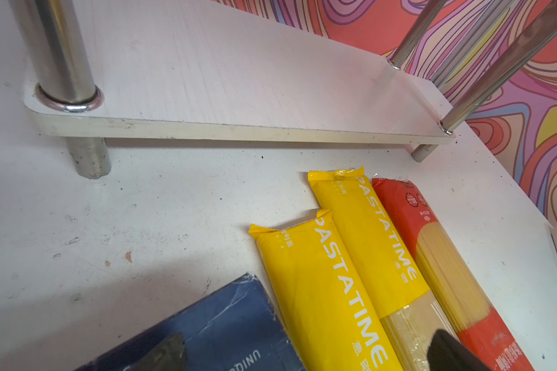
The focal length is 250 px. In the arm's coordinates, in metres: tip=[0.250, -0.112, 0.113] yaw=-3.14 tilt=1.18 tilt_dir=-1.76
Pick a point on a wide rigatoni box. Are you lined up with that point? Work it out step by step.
Wide rigatoni box: pixel (218, 353)
Going straight down, the gripper lands at: (274, 362)
Gap right in the picture: about -0.027 m
Gap up in the picture: about 0.002 m
Picture right, in the arm's axes = (cos(yaw), sin(yaw)) = (cos(-3.14), sin(-3.14)) = (-1.000, -0.002)
Picture up, in the arm's axes = (-sin(yaw), cos(yaw)) = (0.002, -1.000)
Move = gap right * picture right + gap up * picture up = -0.027 * (-1.000, -0.002) + 0.002 * (0.002, -1.000) = (0.027, -0.002) m
Target = tip + move = (0.250, -0.112) + (0.027, -0.002) = (0.277, -0.114) m
Length of the move = sqrt(0.027^2 + (-0.002)^2) = 0.027 m
Lined up (within 0.02 m)? 0.027 >= 0.02, so no
